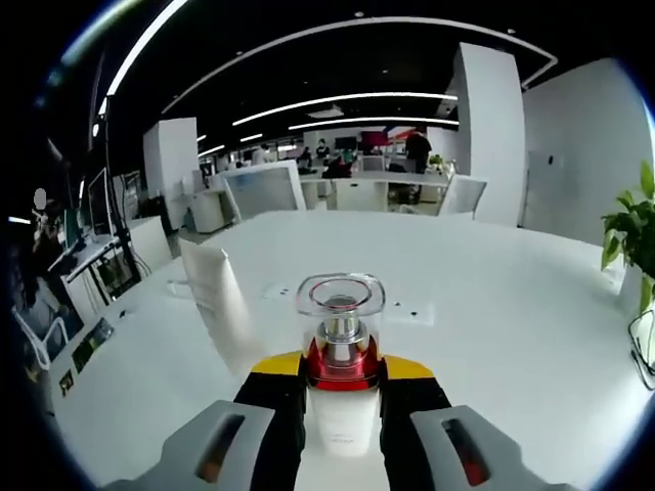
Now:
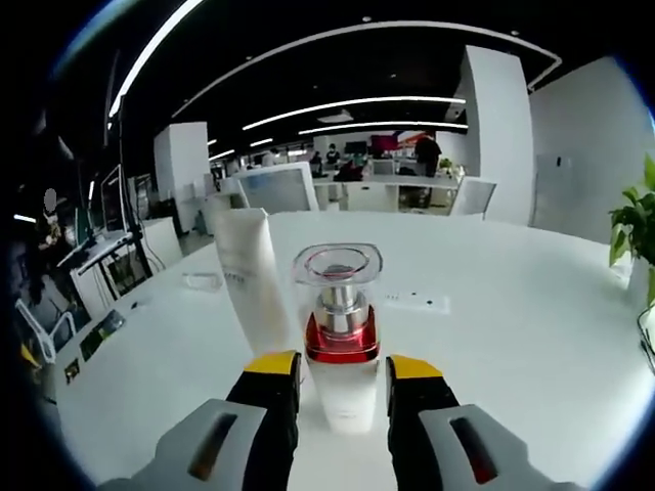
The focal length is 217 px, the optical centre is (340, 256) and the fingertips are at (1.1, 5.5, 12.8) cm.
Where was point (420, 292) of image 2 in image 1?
[407, 300]
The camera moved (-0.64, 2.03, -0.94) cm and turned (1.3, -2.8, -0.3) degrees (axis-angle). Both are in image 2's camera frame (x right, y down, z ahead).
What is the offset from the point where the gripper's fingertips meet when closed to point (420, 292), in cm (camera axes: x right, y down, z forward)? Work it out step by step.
In image 1: (407, 300)
Lens distortion: too large to triangulate
Estimated depth ≈ 34.2 cm
Right of the camera ≈ 13.2 cm
Down from the camera ≈ 5.9 cm
From the fingertips = (right, down, depth) - fingertips = (13.2, 5.9, 34.2) - (1.1, 5.5, 12.8) = (12.1, 0.4, 21.4) cm
Between the fingers? no
